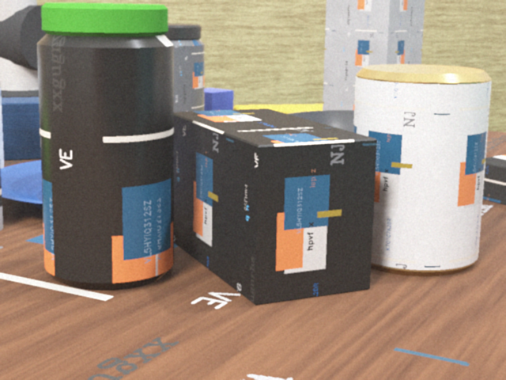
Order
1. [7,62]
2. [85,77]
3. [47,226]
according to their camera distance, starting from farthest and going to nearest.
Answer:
[7,62] > [47,226] > [85,77]

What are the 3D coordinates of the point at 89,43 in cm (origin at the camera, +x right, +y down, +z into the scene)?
(-7.8, -7.0, 41.9)

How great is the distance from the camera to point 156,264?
1.492 ft

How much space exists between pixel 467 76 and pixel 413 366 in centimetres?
17.1

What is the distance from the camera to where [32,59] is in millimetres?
1014

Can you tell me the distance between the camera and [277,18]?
129.82 inches

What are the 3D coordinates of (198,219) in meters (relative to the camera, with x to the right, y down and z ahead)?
(-0.031, 0.017, 0.495)

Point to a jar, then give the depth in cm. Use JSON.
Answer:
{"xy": [107, 143], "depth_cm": 42.8}

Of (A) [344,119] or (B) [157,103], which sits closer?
(B) [157,103]

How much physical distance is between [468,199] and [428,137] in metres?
0.043

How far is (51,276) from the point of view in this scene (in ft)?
1.544

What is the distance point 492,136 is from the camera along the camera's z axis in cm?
98.1

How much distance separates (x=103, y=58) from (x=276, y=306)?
0.145 metres

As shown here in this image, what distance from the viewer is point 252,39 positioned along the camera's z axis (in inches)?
128.92

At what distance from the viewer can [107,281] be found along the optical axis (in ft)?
1.453

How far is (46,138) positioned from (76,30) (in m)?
0.058

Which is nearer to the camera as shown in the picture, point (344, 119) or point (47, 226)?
point (47, 226)

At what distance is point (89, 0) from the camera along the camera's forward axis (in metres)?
3.005
